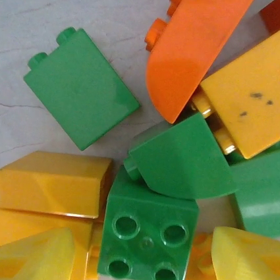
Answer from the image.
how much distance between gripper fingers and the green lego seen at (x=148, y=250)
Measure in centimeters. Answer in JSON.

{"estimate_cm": 0.7}

